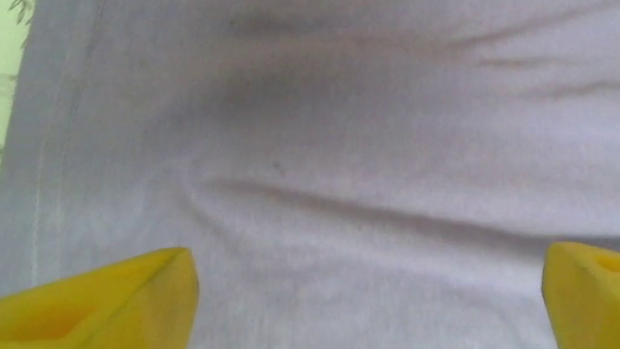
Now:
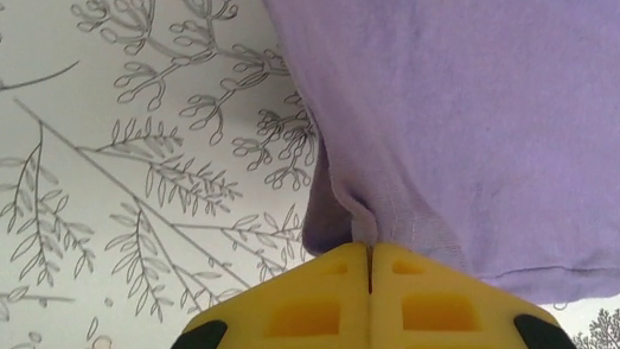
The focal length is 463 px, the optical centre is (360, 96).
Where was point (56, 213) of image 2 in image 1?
out of view
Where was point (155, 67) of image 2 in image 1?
out of view
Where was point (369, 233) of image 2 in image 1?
moved
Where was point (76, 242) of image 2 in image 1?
out of view
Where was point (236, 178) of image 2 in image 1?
out of view
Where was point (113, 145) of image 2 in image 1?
out of view
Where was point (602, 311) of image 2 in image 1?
out of view
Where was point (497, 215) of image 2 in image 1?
out of view
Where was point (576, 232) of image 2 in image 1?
out of view
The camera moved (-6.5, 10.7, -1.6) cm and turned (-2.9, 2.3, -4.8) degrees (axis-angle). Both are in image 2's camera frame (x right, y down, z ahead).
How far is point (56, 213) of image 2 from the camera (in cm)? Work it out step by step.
Same point in image 1: out of view, so can't triangulate
Estimated depth ≈ 14.9 cm
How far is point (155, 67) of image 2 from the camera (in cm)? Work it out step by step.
Same point in image 1: out of view, so can't triangulate
Estimated depth ≈ 15.9 cm
